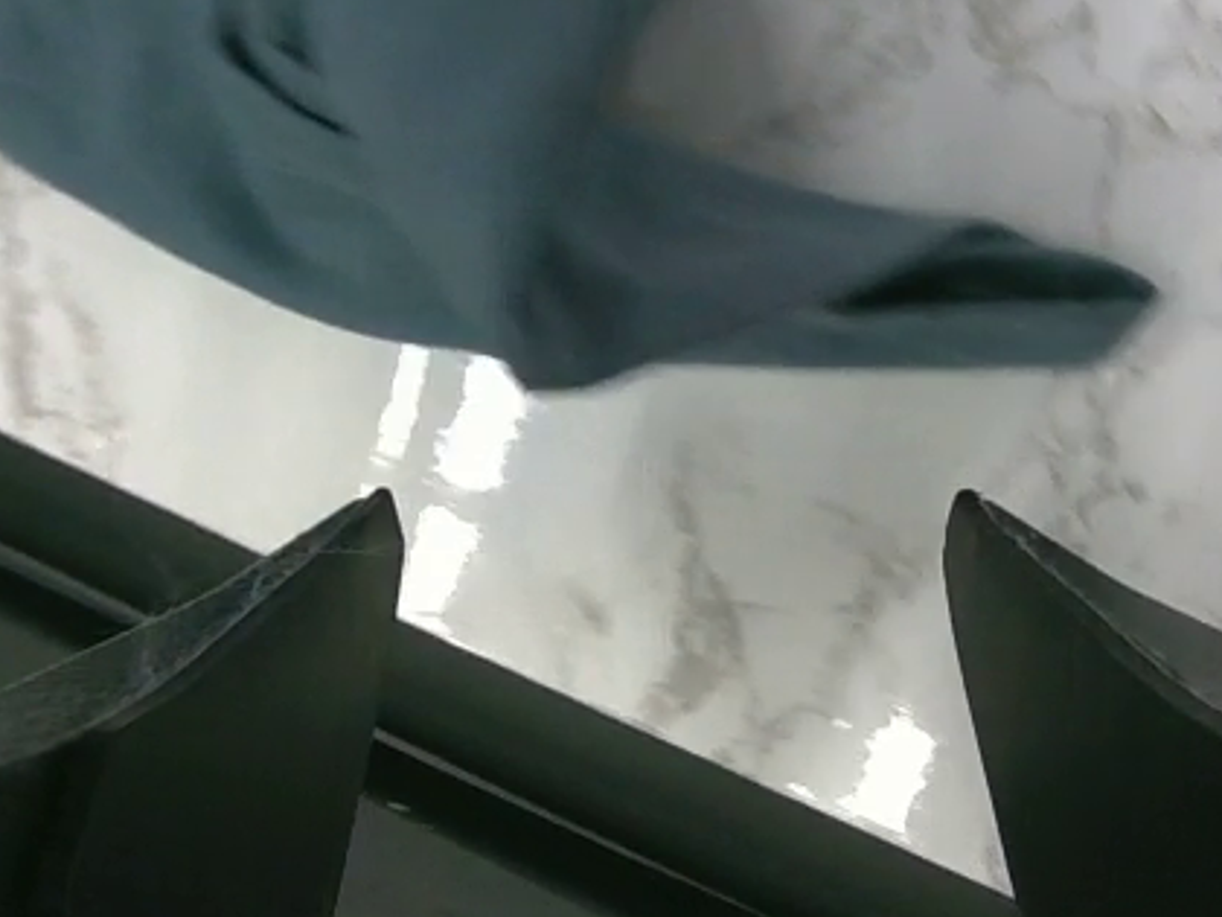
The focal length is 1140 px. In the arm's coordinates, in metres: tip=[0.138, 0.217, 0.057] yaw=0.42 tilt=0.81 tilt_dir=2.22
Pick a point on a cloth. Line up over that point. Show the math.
Cloth: at (382, 45)
Spot straight below the gripper: (738, 464)
Error right in the picture ≈ -0.037 m
Error up in the picture ≈ 0.062 m
Picture right, in the arm's axes = (cos(yaw), sin(yaw)) = (cos(0.42), sin(0.42)) = (0.913, 0.408)
Picture up, in the arm's axes = (-sin(yaw), cos(yaw)) = (-0.408, 0.913)
Move = error right · picture right + error up · picture up = -0.037 · (0.913, 0.408) + 0.062 · (-0.408, 0.913) = (-0.059, 0.042) m
Target = tip + move = (0.138, 0.217) + (-0.059, 0.042) = (0.079, 0.259) m
Length of the move = √((-0.059)² + 0.042²) = 0.072 m
Lined up before the move (within 0.02 m)? 0.072 ≥ 0.02, so no
